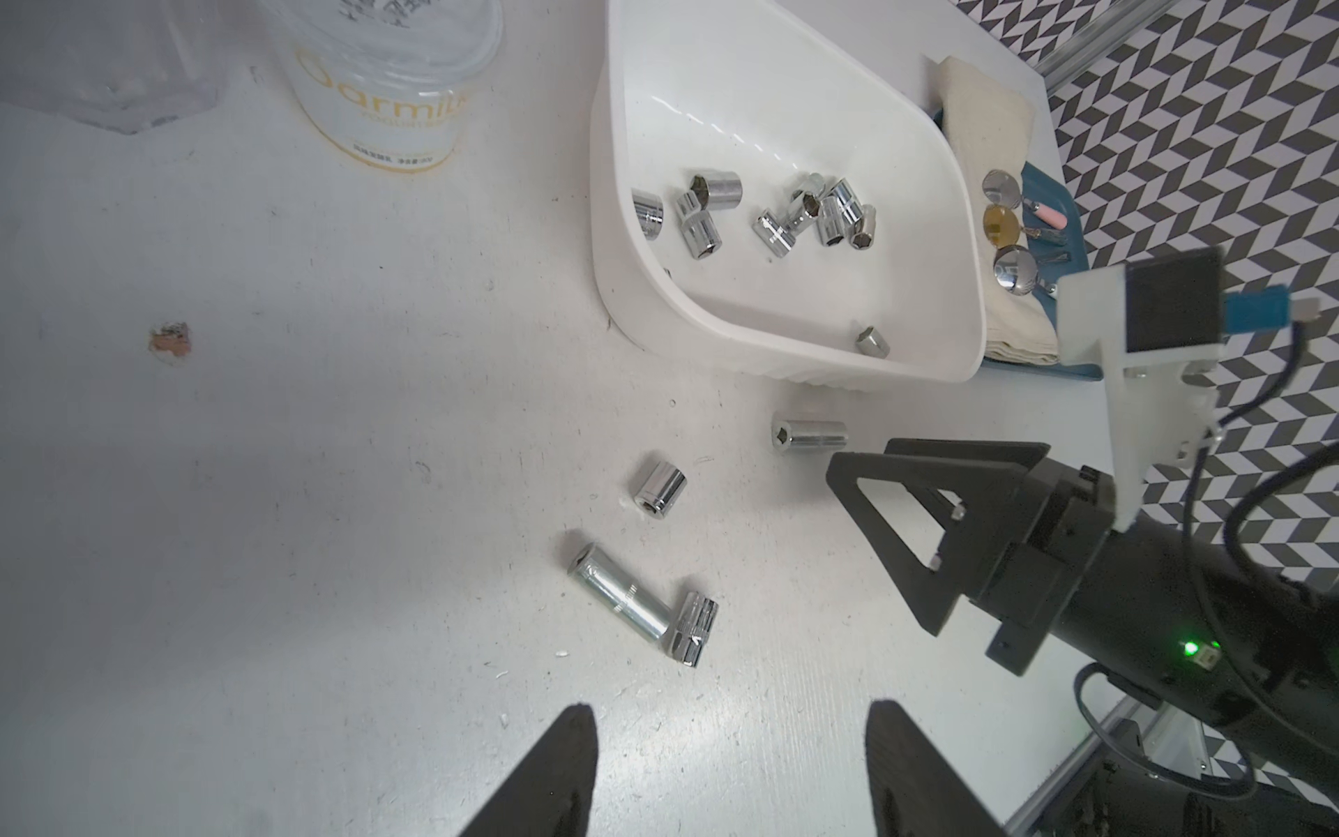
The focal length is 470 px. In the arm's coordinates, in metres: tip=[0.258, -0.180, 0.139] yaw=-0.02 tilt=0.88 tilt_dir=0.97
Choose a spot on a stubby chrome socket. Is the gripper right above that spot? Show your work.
Stubby chrome socket: at (694, 219)
Going straight down, the gripper lands at: (536, 632)
Error right in the picture ~ 0.069 m
Error up in the picture ~ 0.204 m
Picture right, in the arm's axes = (cos(yaw), sin(yaw)) = (cos(-0.02), sin(-0.02)) = (1.000, -0.020)
Picture up, in the arm's axes = (-sin(yaw), cos(yaw)) = (0.020, 1.000)
Move = error right * picture right + error up * picture up = 0.069 * (1.000, -0.020) + 0.204 * (0.020, 1.000) = (0.073, 0.203) m
Goal = tip + move = (0.258, -0.180) + (0.073, 0.203) = (0.331, 0.023) m
Distance to move = sqrt(0.073**2 + 0.203**2) = 0.216 m
Lined up (within 0.02 m)? 0.216 >= 0.02, so no
